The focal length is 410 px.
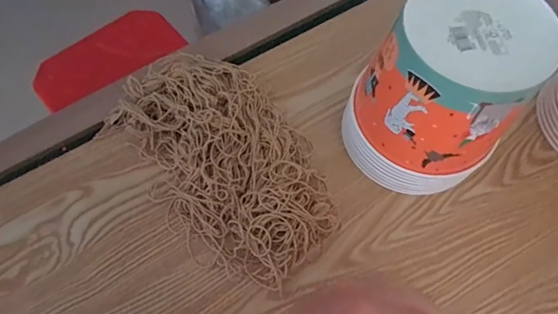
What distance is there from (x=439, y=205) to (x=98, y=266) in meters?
0.388

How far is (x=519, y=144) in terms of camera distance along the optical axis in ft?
1.691

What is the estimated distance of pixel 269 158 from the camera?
0.457 m

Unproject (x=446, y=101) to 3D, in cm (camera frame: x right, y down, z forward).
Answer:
(13.7, -4.5, 34.2)

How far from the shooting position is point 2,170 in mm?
493

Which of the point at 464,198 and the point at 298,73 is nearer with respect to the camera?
the point at 464,198

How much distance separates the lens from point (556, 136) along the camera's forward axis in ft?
1.671

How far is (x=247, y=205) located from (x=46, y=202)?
0.241m

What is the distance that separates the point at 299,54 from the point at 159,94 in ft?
0.647

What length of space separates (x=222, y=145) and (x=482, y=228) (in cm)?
30.4

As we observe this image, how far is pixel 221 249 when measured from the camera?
43.9cm

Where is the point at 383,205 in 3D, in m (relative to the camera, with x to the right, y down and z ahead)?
(0.120, 0.055, 0.477)

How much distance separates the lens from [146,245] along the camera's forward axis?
448 mm

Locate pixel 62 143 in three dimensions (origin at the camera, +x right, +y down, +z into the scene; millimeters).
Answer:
(-277, -18, 508)

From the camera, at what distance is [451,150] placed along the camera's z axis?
39.5 cm

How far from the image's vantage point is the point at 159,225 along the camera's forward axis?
45.8 cm

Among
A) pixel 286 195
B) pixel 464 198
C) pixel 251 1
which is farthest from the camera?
pixel 251 1

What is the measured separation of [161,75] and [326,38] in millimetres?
236

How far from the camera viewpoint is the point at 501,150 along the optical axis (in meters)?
0.510

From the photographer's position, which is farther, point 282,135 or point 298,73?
point 298,73

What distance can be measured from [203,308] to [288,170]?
0.561 feet

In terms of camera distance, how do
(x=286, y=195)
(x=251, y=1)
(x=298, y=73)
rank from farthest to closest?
(x=251, y=1), (x=298, y=73), (x=286, y=195)
